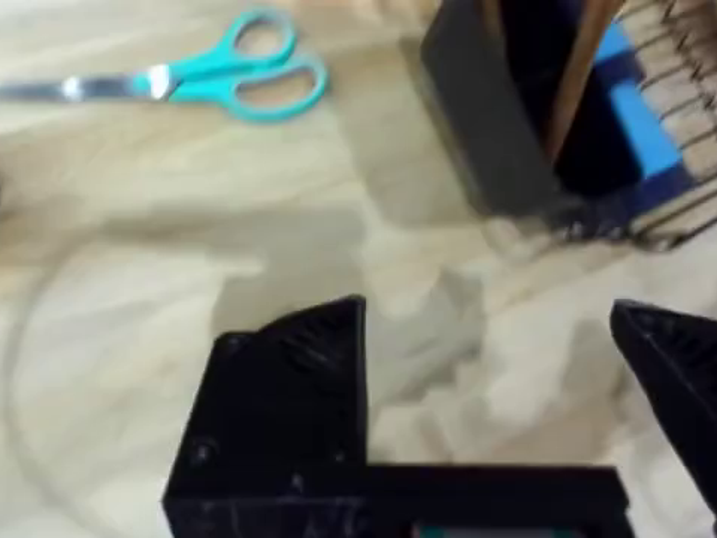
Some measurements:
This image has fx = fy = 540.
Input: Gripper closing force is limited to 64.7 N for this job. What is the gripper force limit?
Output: The gripper force limit is 64.7 N.
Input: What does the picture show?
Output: A blurry view past black gripper parts of a light wood-look surface with teal-handled scissors and a dark container beside some metal wire.
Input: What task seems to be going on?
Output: The gripper seems to be handling items on a tabletop, possibly picking up the scissors or putting them away.
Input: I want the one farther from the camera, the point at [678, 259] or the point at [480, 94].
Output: The point at [678, 259]
